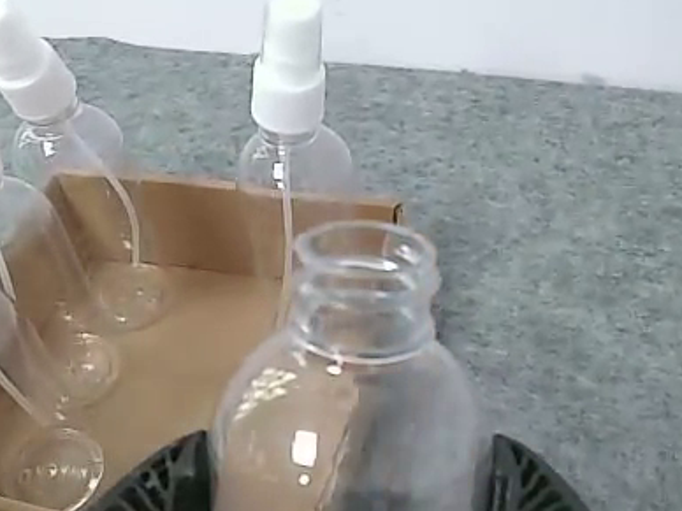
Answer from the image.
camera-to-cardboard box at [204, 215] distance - 348 mm
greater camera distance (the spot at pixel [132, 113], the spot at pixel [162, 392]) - The spot at pixel [132, 113]
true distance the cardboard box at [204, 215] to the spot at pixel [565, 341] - 166 mm
